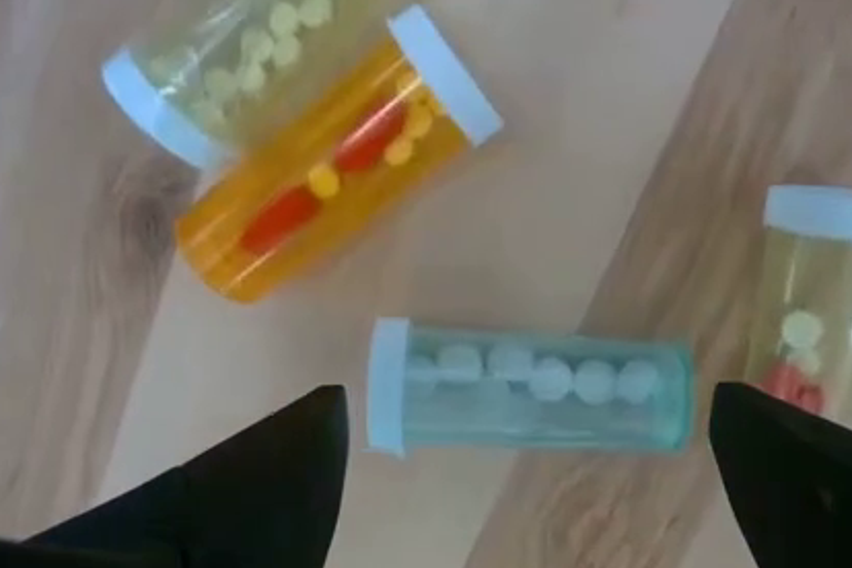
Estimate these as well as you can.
**Question:** For moving the pale green bottle at <529, 389> to the orange bottle at <336, 165>, state the direction in the image: up or down.
**Answer:** up

**Question:** In the picture, would the orange bottle at <336, 165> be moved right or left to get to the pale green bottle at <529, 389>?
**Answer:** right

**Question:** If the gripper travels 1 centimetre the way it's pointing, do its fingertips pass the point level with the pale green bottle at <529, 389>?
**Answer:** nope

